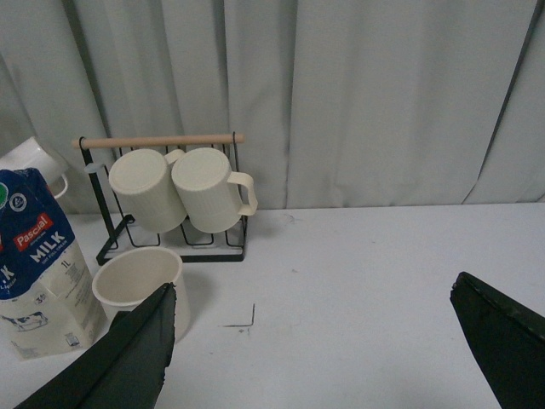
- the milk at column 39, row 264 L/R: Left
- the cup at column 139, row 284 left or right of hand: Left
- axial distance tip to the cup at column 139, row 284: 238mm
